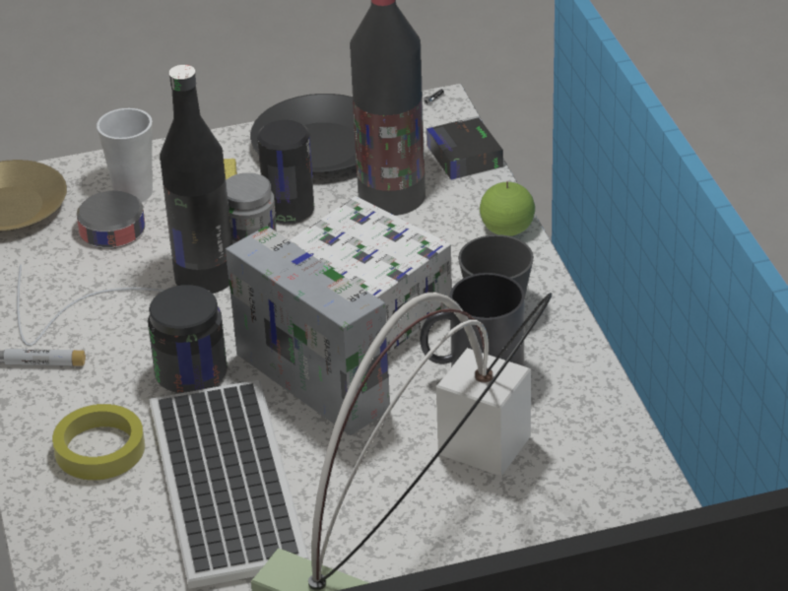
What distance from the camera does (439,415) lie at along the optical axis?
2.396 meters

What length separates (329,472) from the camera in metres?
2.070

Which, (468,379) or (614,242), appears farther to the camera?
(614,242)

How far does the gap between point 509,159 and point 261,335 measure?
1.824 m

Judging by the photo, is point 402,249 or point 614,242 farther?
point 614,242

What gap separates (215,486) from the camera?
7.825 ft

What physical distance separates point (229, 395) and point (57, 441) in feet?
0.669

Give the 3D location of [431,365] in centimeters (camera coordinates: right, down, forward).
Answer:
(4.5, 8.3, 255.8)

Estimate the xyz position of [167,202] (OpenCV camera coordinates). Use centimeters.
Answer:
(-27.1, -11.2, 261.0)

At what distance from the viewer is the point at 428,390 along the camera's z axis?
2.524 meters

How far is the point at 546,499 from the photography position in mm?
2375

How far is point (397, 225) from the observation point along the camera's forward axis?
8.589 feet

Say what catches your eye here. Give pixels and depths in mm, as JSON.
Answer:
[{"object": "cup", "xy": [128, 151], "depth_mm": 2771}]

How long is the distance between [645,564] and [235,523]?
687 millimetres

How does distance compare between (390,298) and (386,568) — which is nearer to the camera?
(386,568)

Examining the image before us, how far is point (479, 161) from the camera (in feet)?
9.342

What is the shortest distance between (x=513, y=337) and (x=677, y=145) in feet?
1.471

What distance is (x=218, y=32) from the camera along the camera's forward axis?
4.679 m
